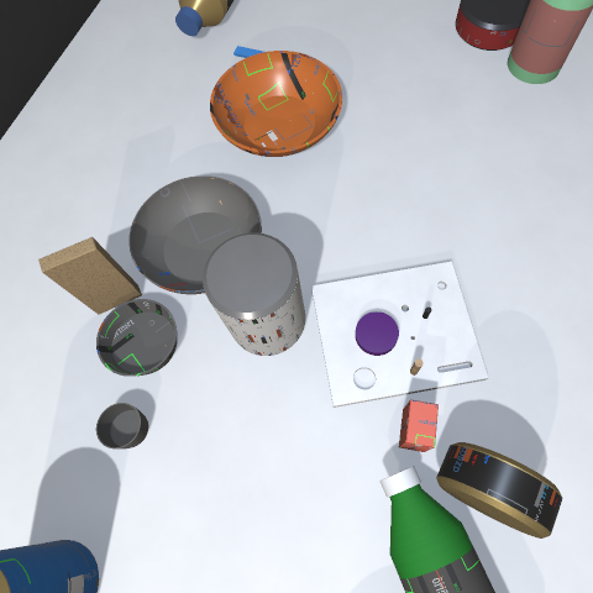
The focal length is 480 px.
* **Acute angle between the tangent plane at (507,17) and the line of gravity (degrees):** 89 degrees
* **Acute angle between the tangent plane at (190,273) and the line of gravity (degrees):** 90 degrees
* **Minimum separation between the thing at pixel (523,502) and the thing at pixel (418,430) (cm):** 1 centimeter
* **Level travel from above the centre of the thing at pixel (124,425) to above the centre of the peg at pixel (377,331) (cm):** 24 centimeters
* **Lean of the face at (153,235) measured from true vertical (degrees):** 43 degrees
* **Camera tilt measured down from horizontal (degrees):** 67 degrees
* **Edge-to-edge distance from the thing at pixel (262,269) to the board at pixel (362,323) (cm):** 1 centimeter
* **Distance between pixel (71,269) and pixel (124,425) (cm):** 15 centimeters
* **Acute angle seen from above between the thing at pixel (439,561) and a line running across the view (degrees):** 69 degrees
